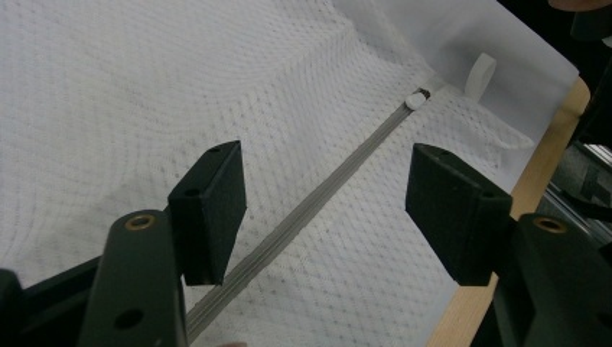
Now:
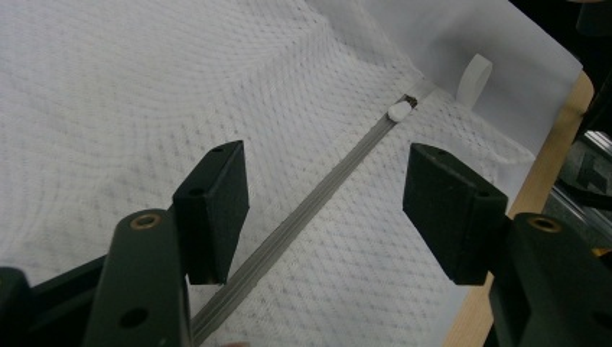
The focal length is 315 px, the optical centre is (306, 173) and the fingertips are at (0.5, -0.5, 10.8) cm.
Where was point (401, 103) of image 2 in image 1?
[417, 94]
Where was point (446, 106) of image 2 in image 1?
[456, 98]
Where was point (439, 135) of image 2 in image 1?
[450, 121]
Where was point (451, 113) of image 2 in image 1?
[459, 104]
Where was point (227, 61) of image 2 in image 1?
[266, 57]
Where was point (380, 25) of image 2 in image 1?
[398, 29]
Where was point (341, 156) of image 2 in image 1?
[363, 139]
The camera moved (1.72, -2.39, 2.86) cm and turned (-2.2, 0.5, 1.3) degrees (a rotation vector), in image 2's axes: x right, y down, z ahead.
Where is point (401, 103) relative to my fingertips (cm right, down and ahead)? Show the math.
Match in image 1: (417, 94)
Lens distortion: small
With the camera's turn undone = (417, 94) rotated by (2.2, -0.5, -1.3) degrees = (413, 79)
Parallax in y = 79 - 103 = -24 px
Pixels from centre = 79 - 173 = -94 px
Depth = (focal length * move down - pixels from centre * move ahead) / parallax = (315 * (-2.39) - (-94) * 2.86) / (-24) = (-752.85 - (-268.84)) / (-24) = -484.01 / (-24) = 20.2 cm
Right of the camera = (x - centre x) * depth / focal length = (401 - 306) * 20.2 / 315 = 6.1 cm
Down from the camera = (y - centre y) * depth / focal length = (103 - 173) * 20.2 / 315 = -4.5 cm
From the fingertips = (right, down, depth) - fingertips = (6.1, -4.5, 20.2) - (0.5, -0.5, 10.8) = (5.6, -4.0, 9.4) cm
Would the fingertips close on that exact spot? no
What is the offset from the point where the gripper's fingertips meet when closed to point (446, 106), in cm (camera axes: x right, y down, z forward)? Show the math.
Match in image 1: (456, 98)
Lens distortion: small
With the camera's turn undone = (456, 98) rotated by (2.2, -0.5, -1.3) degrees = (452, 82)
Parallax in y = 82 - 106 = -24 px
Pixels from centre = 82 - 173 = -91 px
Depth = (focal length * move down - pixels from centre * move ahead) / parallax = (315 * (-2.39) - (-91) * 2.86) / (-24) = (-752.85 - (-260.26)) / (-24) = -492.59 / (-24) = 20.5 cm
Right of the camera = (x - centre x) * depth / focal length = (446 - 306) * 20.5 / 315 = 9.1 cm
Down from the camera = (y - centre y) * depth / focal length = (106 - 173) * 20.5 / 315 = -4.4 cm
From the fingertips = (right, down, depth) - fingertips = (9.1, -4.4, 20.5) - (0.5, -0.5, 10.8) = (8.6, -3.9, 9.7) cm
Would the fingertips close on that exact spot? no
